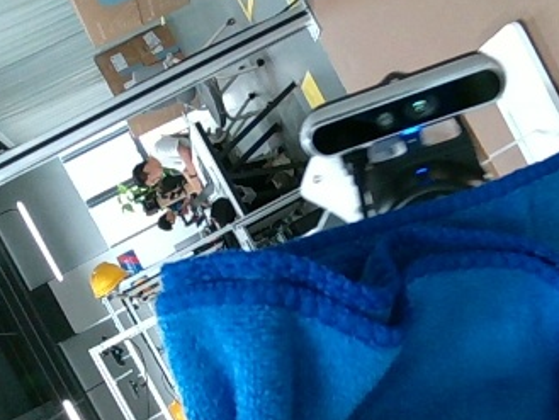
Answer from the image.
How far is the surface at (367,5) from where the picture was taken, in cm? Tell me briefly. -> Along the camera's viewing axis, the surface at (367,5) is 106.7 cm out.
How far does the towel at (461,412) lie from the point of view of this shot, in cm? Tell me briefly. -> Seen from the camera, the towel at (461,412) lies at a depth of 15.7 cm.
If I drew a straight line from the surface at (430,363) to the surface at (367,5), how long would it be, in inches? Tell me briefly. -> The straight-line distance between the surface at (430,363) and the surface at (367,5) is 38.7 in.
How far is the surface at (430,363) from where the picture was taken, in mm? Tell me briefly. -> The surface at (430,363) appears at a camera distance of 156 mm.
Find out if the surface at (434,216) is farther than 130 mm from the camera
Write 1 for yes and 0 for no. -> 1
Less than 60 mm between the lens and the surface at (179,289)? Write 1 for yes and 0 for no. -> 0
